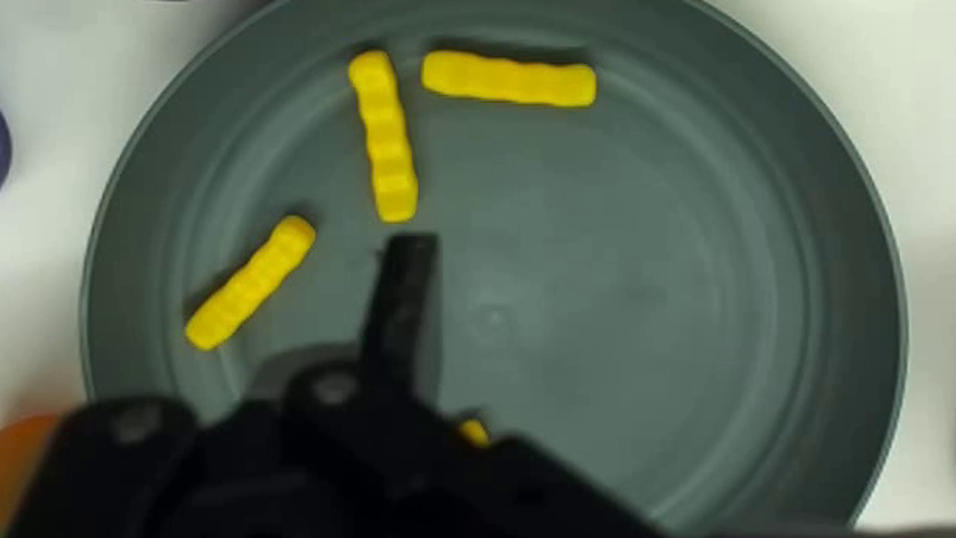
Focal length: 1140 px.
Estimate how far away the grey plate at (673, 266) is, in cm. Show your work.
True span ≈ 23.3 cm
Edge pixels: (134, 133), (905, 306)
Span in pixels = √((905 − 134)² + (306 − 133)²) = 790 px
Depth = focal length × true span / span in pixels = 1140 × 23.3 / 790 = 33.6 cm
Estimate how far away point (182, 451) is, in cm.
10.5
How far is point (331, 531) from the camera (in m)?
0.114
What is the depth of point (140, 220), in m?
0.349
